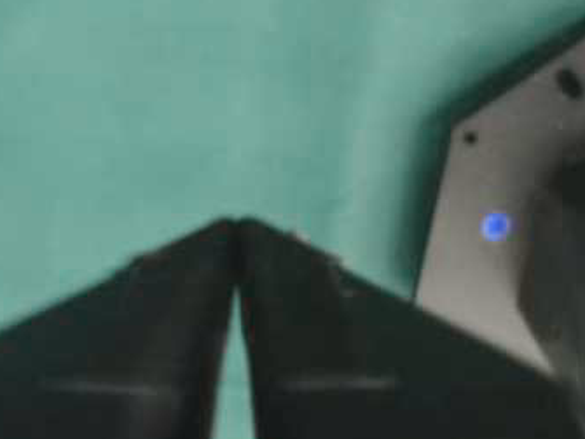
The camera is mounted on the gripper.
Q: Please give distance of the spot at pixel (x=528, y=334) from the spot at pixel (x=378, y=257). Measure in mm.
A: 66 millimeters
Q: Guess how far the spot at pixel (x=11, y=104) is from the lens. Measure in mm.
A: 420 millimeters
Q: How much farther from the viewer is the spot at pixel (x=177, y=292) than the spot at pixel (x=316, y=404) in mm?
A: 26 millimeters
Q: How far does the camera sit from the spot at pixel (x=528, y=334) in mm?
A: 453 millimeters
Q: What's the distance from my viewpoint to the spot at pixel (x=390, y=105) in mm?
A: 428 millimeters
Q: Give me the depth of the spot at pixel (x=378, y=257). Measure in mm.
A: 453 millimeters
